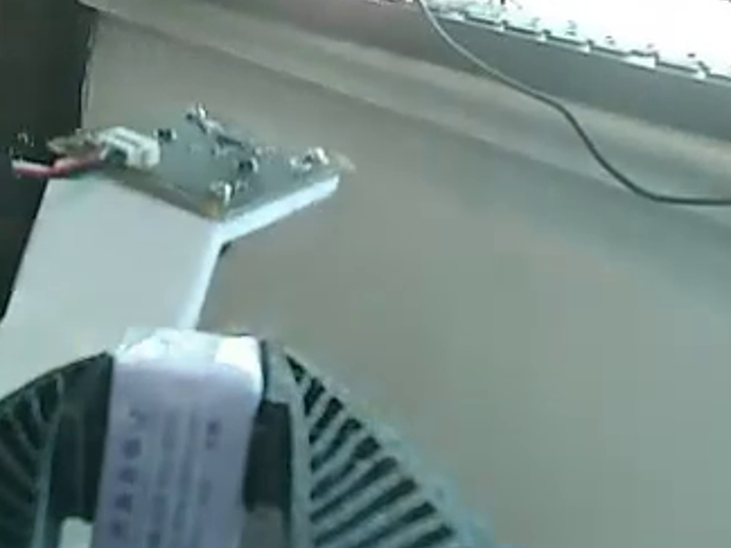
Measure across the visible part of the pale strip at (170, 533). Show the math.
True size ~ 1.6 cm
Opposite edges: (93, 522), (239, 544)
Apparent size = sqrt((239 - 93)**2 + (544 - 522)**2) = 148 px
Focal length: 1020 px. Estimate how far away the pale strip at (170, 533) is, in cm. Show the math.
Distance = focal length * true size / apparent size = 1020 * 1.6 / 148 = 11.0 cm
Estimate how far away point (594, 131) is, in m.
0.42
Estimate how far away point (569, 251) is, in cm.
47.2
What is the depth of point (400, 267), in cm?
54.4
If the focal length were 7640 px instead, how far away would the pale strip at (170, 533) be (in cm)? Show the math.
Distance = focal length * true size / apparent size = 7640 * 1.6 / 148 = 82.6 cm
